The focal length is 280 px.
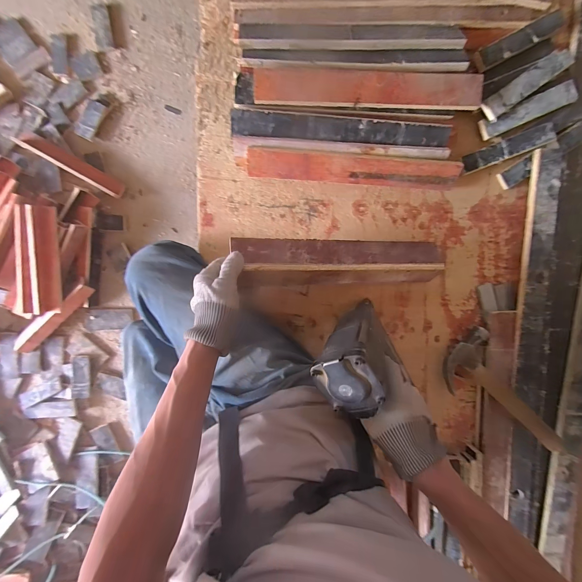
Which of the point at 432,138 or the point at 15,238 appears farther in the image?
the point at 15,238

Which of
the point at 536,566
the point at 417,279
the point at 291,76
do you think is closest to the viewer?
the point at 536,566

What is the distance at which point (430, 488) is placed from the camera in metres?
0.338

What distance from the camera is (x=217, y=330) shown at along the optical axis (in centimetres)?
36.5

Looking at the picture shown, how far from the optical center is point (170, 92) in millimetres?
1087

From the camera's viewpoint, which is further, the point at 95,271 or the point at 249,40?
the point at 95,271

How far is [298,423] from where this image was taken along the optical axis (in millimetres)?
405

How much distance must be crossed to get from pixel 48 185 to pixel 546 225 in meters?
1.506

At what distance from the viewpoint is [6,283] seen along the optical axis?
1.048 meters

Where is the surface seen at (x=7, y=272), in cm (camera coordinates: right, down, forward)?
(-103.6, -6.8, 103.9)

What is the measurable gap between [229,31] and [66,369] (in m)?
1.287

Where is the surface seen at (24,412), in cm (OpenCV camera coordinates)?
(-105.1, 47.9, 112.3)

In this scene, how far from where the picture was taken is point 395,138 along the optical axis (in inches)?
19.20

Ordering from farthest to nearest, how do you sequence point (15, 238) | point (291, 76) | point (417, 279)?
point (15, 238) > point (417, 279) > point (291, 76)

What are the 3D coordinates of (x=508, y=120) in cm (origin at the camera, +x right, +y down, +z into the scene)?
(38.3, -30.0, 50.1)

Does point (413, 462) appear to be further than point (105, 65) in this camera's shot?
No

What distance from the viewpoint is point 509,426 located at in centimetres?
56.6

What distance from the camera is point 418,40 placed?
46.5 centimetres

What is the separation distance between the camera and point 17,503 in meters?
1.134

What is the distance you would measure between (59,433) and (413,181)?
1530 mm

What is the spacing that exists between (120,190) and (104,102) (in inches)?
12.40

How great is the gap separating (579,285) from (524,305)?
0.132 meters

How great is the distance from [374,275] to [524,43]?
465 millimetres
